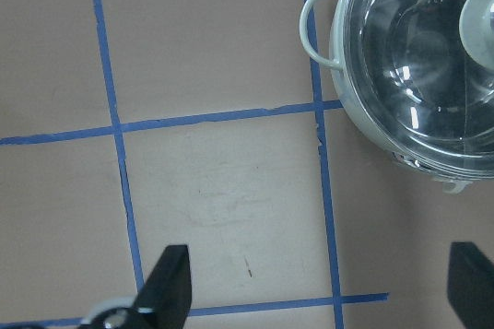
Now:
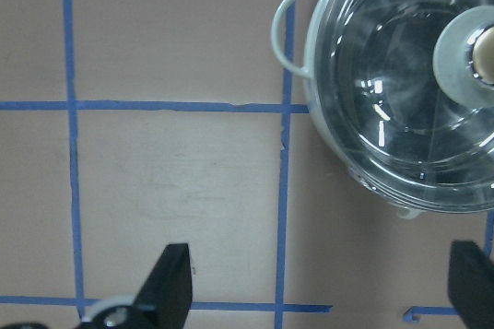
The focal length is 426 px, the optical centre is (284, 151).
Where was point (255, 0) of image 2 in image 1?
[277, 8]
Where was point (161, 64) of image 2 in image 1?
[196, 79]
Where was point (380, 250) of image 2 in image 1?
[428, 231]
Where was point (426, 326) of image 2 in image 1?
hidden
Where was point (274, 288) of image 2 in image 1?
[329, 282]
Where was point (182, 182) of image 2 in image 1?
[229, 189]
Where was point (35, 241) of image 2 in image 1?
[96, 264]
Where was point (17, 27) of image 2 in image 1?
[59, 63]
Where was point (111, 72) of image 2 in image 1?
[150, 93]
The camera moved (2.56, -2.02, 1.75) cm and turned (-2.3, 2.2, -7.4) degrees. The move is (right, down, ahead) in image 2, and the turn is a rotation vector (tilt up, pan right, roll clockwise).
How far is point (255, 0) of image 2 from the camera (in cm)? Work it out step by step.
Match in image 1: (277, 8)
Lens distortion: small
With the camera's turn undone = (277, 8) rotated by (2.3, -2.2, 7.4) degrees = (280, -12)
Shift in x = 280 - 255 = 25 px
Pixels from centre = 280 - 284 = -4 px
Depth = (focal length × move right - pixels from centre × move ahead) / shift = (426 × 2.56 - (-4) × 1.75) / 25 = (1090.56 - (-7)) / 25 = 1097.56 / 25 = 43.9 cm
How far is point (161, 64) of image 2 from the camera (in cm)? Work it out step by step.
Match in image 1: (196, 79)
Lens distortion: small
With the camera's turn undone = (196, 79) rotated by (2.3, -2.2, 7.4) degrees = (189, 49)
Shift in x = 189 - 161 = 28 px
Pixels from centre = 189 - 284 = -95 px
Depth = (focal length × move right - pixels from centre × move ahead) / shift = (426 × 2.56 - (-95) × 1.75) / 28 = (1090.56 - (-166.25)) / 28 = 1256.81 / 28 = 44.9 cm
